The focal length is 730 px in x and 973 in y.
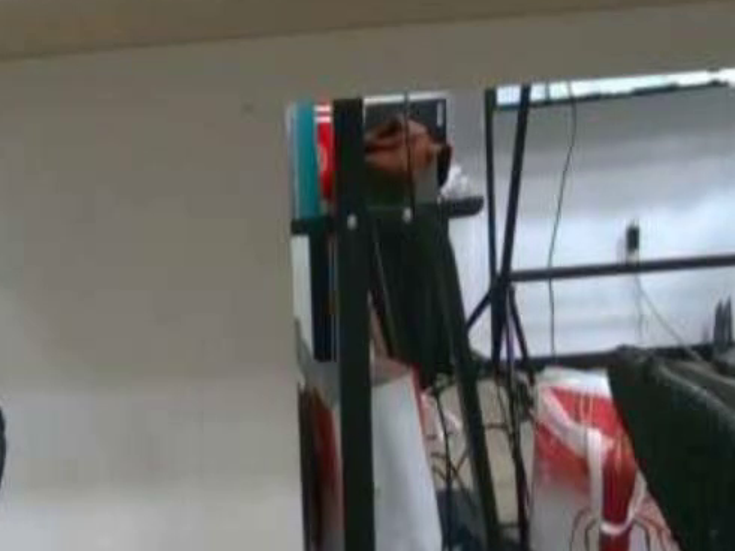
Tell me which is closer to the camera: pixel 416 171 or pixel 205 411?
pixel 205 411

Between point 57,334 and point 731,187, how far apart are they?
9.713 ft

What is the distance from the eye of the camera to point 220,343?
836 millimetres

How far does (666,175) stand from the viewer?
312.7cm

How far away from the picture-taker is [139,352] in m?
0.819

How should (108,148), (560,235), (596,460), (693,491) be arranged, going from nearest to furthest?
(693,491)
(108,148)
(596,460)
(560,235)

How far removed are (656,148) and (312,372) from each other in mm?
2342

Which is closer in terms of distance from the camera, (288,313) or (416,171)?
(288,313)

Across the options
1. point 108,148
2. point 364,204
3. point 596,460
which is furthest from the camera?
point 596,460

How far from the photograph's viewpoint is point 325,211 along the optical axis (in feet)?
3.545

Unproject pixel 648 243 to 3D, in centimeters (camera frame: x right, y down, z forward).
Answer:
(108.5, -8.6, 314.3)

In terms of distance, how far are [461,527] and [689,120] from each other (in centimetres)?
215.3

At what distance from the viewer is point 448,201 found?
1.045 m

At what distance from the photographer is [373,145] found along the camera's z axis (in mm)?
1017

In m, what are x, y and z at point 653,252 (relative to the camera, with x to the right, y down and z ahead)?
(1.105, -0.059, 3.150)

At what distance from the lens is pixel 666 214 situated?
10.311 feet

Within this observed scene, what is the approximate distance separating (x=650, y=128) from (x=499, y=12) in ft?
8.469

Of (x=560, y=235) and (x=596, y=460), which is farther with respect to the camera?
(x=560, y=235)

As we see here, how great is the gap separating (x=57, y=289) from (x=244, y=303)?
21.8 cm

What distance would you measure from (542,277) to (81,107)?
2.405 meters

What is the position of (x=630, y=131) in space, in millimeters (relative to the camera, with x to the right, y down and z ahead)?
(993, -412, 3086)

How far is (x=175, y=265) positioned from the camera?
2.691ft

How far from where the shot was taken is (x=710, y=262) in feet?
9.836
